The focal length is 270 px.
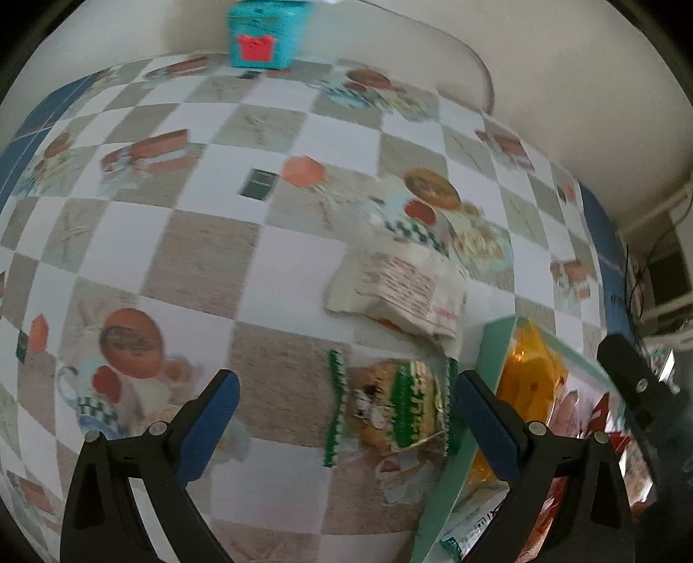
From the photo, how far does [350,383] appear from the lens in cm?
14.1

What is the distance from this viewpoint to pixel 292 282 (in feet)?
0.49

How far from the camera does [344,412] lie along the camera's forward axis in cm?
13.1

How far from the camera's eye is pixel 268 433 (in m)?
0.12

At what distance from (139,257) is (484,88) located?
0.43 metres

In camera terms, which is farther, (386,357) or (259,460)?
(386,357)

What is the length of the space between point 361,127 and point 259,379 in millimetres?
215

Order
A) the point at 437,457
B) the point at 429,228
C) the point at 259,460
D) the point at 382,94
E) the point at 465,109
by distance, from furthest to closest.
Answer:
the point at 465,109
the point at 382,94
the point at 429,228
the point at 437,457
the point at 259,460

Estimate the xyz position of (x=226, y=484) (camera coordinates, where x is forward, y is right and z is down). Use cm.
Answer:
(11.1, -6.6, 10.4)

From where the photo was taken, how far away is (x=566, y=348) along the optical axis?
0.16 metres

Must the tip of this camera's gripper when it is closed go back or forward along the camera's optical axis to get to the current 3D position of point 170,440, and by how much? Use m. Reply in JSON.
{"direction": "back", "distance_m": 0.072}

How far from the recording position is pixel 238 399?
0.10 metres

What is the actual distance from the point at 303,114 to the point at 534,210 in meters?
0.26

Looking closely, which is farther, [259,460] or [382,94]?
[382,94]

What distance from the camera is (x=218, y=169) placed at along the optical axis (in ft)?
0.52

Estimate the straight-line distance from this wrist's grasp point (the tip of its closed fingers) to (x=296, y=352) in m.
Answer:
0.03

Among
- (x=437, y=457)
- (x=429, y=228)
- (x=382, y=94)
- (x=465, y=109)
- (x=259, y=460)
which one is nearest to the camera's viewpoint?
(x=259, y=460)

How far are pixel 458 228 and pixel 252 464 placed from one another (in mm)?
215

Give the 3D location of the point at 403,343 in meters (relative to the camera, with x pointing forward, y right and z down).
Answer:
(0.157, 0.035, 0.028)

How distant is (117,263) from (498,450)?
8.71 inches

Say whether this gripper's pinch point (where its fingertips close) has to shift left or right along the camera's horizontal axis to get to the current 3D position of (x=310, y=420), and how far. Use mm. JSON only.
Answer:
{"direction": "left", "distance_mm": 19}

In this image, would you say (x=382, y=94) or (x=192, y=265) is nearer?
(x=192, y=265)

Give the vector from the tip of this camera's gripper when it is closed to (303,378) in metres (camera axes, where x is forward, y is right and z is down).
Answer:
(0.008, -0.022, 0.009)

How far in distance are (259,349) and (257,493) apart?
85mm

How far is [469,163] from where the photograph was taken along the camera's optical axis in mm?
224

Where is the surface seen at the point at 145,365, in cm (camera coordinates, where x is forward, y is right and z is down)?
(11.7, -11.5, 3.9)

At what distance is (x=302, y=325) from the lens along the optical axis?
0.478 feet
